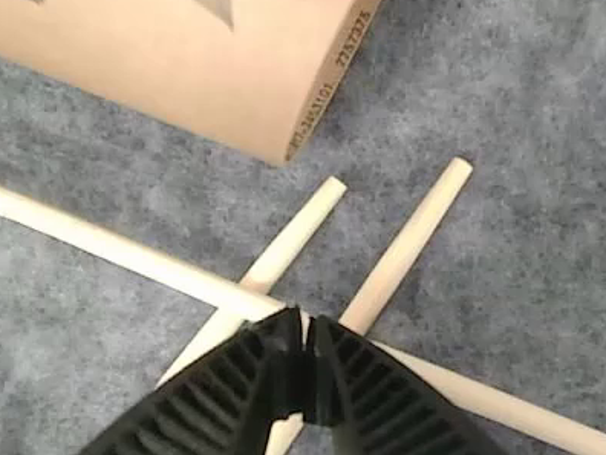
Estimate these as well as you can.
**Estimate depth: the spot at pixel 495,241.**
13.8 centimeters

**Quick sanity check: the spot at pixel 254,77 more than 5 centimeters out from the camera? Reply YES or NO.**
YES

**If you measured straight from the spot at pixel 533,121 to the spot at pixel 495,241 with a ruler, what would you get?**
2.5 centimeters

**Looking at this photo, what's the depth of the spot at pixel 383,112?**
14.2 centimeters

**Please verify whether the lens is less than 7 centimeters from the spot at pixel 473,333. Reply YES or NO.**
NO

